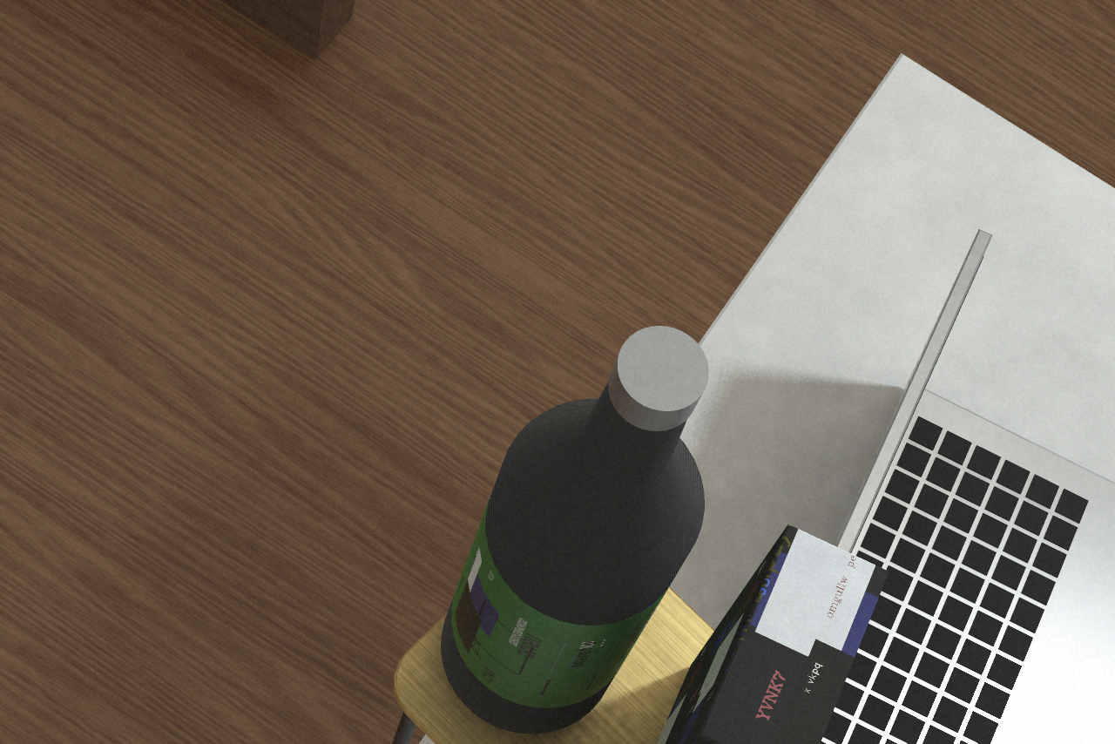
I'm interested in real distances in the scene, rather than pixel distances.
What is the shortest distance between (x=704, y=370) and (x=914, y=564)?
26.01 inches

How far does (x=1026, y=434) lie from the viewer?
150.2 centimetres

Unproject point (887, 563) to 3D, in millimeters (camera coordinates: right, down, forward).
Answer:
(189, 110, 1441)

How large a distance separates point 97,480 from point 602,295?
0.541m

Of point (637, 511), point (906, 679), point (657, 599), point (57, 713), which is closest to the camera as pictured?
point (637, 511)

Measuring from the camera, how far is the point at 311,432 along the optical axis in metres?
2.445

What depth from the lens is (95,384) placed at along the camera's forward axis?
2.430 meters

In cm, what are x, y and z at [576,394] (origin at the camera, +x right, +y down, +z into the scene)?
(1.9, 2.2, 250.5)

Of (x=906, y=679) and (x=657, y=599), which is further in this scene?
(x=906, y=679)

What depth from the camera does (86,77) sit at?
8.405ft

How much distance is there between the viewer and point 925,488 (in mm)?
1463

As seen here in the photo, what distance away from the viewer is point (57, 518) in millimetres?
2370

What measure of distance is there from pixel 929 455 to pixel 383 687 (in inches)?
39.04

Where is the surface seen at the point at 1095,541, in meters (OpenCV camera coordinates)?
(0.314, 0.099, 1.467)

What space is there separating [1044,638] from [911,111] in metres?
0.351

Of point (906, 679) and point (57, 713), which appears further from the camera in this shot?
point (57, 713)

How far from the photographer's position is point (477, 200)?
2575mm

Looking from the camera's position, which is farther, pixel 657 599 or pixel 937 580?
pixel 937 580

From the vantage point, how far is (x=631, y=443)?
0.830m

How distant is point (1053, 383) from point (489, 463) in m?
1.015

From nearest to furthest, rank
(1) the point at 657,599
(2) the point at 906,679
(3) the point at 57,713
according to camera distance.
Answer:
1. (1) the point at 657,599
2. (2) the point at 906,679
3. (3) the point at 57,713

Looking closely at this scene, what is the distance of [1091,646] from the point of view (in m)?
1.440

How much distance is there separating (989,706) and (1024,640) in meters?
0.046
